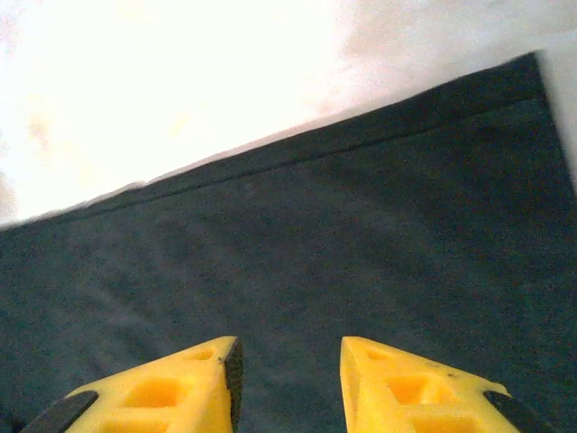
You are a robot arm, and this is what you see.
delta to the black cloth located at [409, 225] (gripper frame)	0.046m to the right, then 0.011m up, then 0.053m forward.
